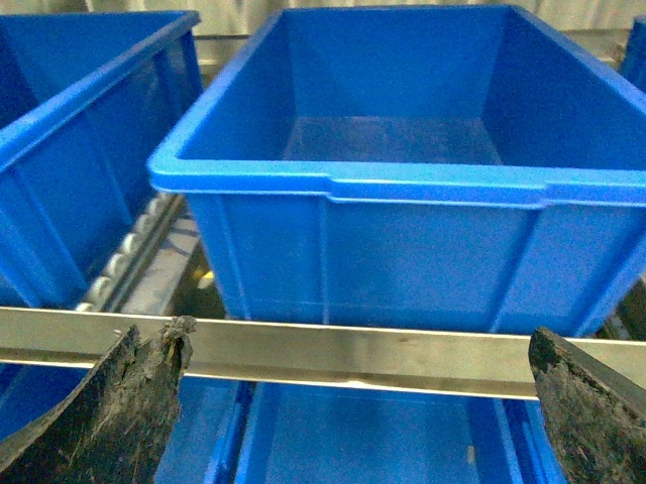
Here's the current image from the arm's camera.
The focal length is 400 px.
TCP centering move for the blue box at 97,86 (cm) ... 22.4 to the left, 1.3 up
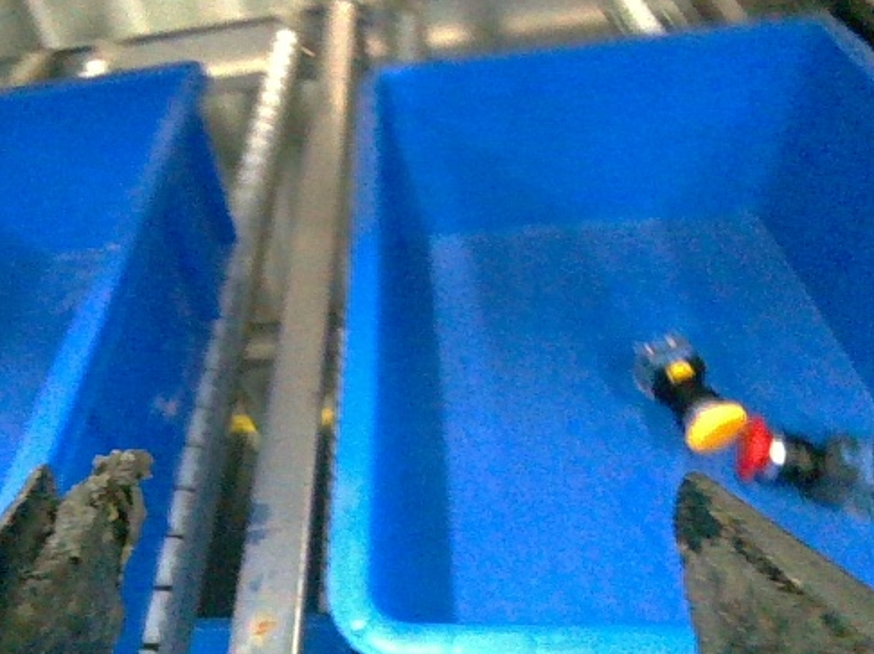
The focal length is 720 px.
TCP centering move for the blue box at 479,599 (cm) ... 6.8 to the right, 27.0 down
